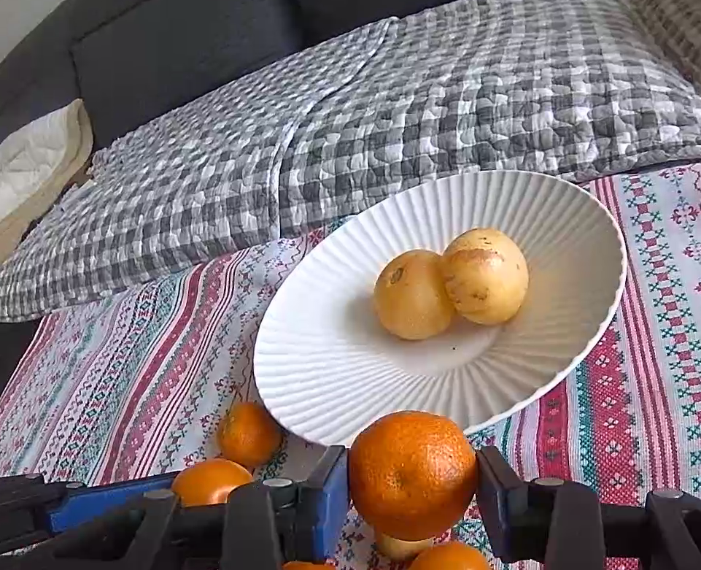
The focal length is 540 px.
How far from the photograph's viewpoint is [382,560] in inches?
8.80

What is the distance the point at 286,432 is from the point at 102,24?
1.147 meters

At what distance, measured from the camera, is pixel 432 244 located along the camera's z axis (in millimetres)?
353

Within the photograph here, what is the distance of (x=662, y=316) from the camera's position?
0.805 feet

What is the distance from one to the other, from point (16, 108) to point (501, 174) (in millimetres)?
1446

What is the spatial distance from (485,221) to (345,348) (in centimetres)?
11.9

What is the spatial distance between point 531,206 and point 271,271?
8.24 inches

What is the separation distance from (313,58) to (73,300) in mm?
499

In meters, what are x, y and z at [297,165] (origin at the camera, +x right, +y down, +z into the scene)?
(-0.049, -0.107, 0.477)

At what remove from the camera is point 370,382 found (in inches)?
11.46

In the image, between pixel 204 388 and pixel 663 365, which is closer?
pixel 663 365

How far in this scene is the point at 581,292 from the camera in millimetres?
249

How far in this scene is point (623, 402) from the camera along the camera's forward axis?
0.716 feet

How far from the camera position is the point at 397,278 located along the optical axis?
0.982ft

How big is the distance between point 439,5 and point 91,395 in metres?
0.719

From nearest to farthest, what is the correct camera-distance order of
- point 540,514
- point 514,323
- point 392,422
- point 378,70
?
point 540,514
point 392,422
point 514,323
point 378,70

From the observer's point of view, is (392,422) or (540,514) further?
(392,422)

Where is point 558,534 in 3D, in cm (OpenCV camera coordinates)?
(3.2, 3.8, 7.3)

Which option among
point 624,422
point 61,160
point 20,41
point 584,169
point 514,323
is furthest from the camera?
point 20,41

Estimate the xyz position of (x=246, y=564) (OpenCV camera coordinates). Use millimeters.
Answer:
(-15, 38, 68)

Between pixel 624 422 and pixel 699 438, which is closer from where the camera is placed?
pixel 699 438

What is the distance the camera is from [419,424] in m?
0.133

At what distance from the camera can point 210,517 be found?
0.090m
